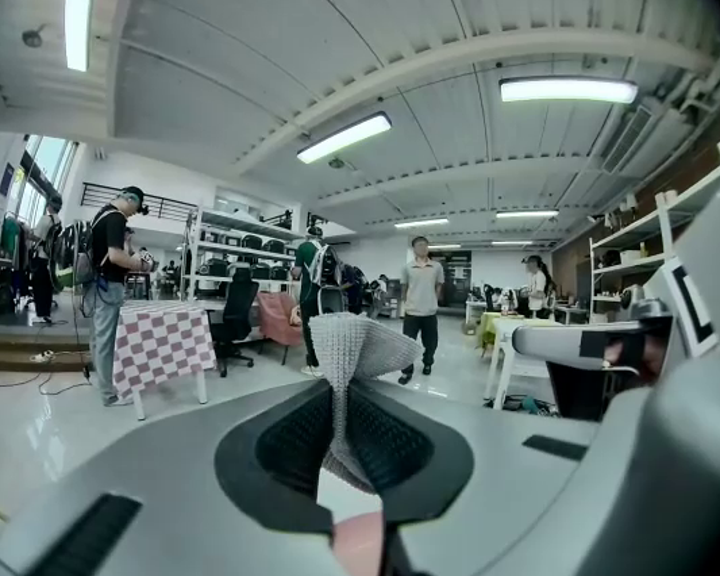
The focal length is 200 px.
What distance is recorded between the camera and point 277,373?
76.43 inches

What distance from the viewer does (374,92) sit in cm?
139.6

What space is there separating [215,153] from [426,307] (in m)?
3.609

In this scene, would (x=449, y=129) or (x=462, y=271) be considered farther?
(x=462, y=271)

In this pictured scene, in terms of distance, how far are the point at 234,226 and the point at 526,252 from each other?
7.194 m

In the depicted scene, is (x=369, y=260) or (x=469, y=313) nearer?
(x=469, y=313)

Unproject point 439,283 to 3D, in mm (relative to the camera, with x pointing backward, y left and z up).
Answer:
(-2292, -911, 50)

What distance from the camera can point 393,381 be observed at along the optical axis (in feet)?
6.656

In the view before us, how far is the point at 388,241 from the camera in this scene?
18.350 feet

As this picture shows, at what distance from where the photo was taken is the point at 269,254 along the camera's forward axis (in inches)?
108.83

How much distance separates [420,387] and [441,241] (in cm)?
482.3

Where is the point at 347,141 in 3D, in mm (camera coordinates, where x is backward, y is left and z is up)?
(-1839, 97, 1524)

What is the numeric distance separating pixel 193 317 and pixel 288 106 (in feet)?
7.443

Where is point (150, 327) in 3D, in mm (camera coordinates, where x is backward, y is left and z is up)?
(-886, 1282, -268)

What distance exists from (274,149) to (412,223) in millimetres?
3084

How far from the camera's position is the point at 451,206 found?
395.5 centimetres

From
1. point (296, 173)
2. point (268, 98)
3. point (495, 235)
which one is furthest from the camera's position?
point (495, 235)

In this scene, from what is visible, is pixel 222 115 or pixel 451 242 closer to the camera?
pixel 222 115

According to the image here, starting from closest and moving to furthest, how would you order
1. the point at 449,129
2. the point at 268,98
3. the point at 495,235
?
the point at 268,98
the point at 449,129
the point at 495,235

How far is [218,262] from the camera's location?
2.201m

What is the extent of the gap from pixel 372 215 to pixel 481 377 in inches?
151.98

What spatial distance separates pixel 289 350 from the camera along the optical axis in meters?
2.639

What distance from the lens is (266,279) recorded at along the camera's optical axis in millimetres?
2755
